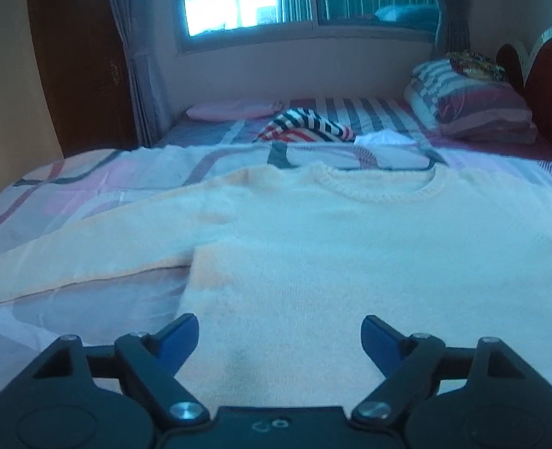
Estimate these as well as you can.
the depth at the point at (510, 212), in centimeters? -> approx. 28.3cm
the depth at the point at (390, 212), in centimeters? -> approx. 30.1cm
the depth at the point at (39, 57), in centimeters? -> approx. 168.1cm
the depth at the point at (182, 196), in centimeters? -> approx. 37.3cm
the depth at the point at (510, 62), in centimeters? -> approx. 126.0cm
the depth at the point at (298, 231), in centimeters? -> approx. 28.9cm
